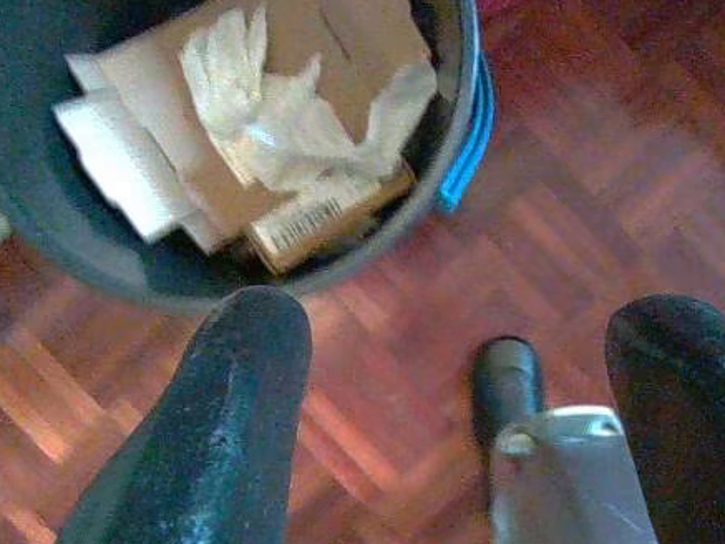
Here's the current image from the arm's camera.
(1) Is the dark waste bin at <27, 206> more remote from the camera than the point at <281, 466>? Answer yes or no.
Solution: Yes.
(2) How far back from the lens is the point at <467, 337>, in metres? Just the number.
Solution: 0.646
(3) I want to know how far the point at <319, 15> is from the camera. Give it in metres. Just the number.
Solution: 0.478
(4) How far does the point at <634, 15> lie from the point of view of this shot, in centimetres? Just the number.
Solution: 64.8
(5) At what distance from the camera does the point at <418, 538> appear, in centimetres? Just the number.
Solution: 64.1
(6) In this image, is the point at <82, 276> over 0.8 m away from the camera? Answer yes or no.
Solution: No.
